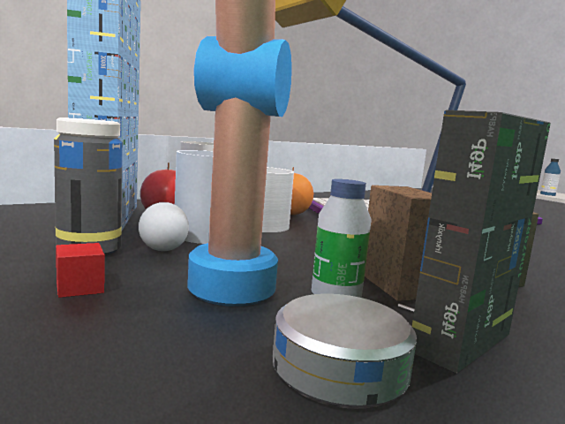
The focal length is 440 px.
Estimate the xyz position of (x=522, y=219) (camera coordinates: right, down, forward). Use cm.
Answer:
(17.0, 0.5, 31.5)

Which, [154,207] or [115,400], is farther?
[154,207]

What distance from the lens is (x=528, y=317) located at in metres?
0.39

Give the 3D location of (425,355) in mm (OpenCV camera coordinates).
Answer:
(96, 97, 300)

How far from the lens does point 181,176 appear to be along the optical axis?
526mm

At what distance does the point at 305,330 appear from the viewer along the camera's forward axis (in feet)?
0.82

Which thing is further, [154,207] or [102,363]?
[154,207]

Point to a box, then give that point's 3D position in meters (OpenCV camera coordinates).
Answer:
[477, 233], at (0.117, 0.013, 0.268)

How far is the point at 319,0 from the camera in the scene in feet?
1.31

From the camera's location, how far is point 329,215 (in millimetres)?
380

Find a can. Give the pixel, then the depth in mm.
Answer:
(343,350), 234 mm

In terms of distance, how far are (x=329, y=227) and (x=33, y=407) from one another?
0.798ft

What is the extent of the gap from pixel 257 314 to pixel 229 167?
0.385 ft

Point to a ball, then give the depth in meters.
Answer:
[163, 226], 0.461 meters

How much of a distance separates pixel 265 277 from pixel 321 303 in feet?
0.28

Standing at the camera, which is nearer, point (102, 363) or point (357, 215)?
point (102, 363)

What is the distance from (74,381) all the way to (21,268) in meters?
0.20

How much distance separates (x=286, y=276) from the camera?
0.44 metres

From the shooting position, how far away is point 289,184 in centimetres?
61.5

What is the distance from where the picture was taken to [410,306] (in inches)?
15.34

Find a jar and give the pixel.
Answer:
(88, 183)
